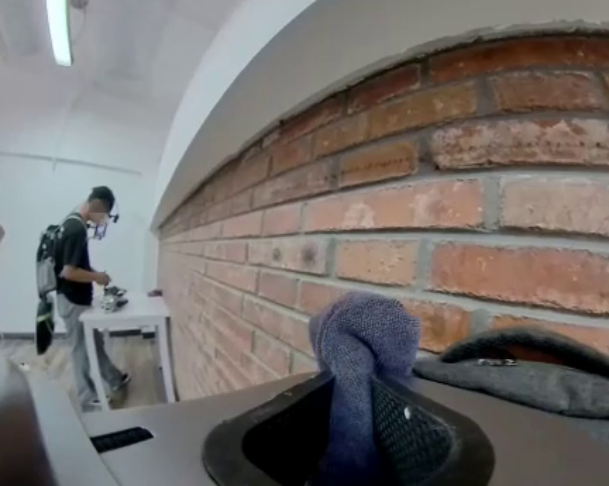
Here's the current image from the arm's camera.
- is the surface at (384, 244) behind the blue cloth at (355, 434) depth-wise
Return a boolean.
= true
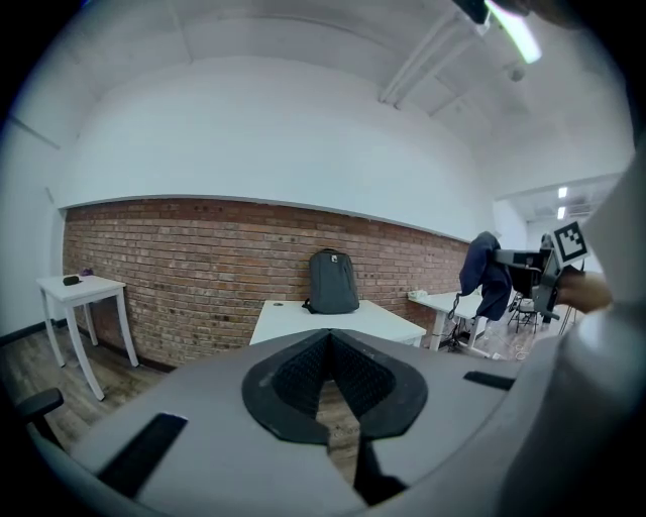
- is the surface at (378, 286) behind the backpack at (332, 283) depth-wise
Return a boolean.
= true
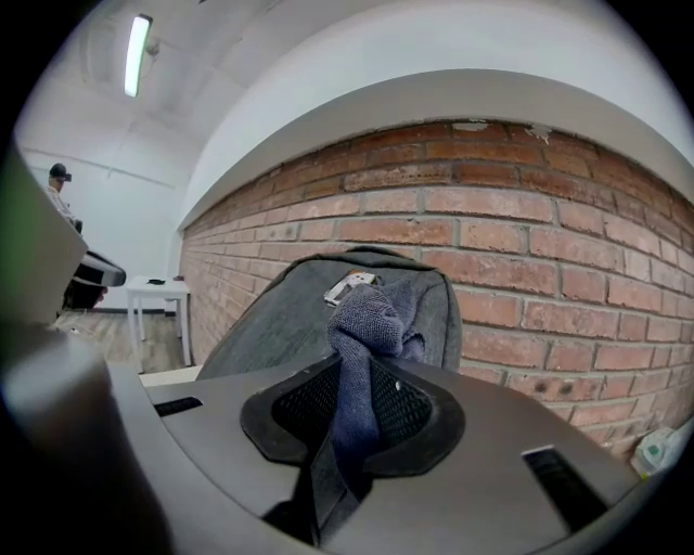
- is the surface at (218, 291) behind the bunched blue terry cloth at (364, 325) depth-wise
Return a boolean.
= true
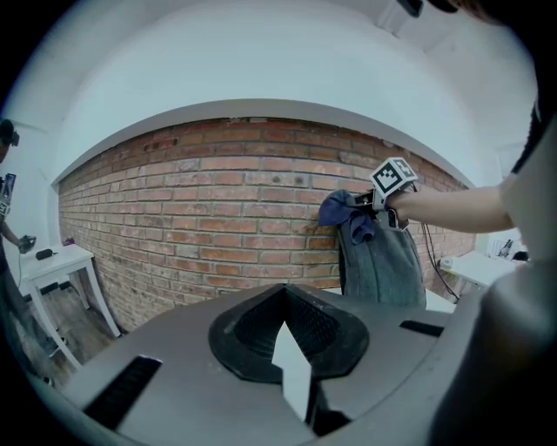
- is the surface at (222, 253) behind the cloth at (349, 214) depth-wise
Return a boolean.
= true
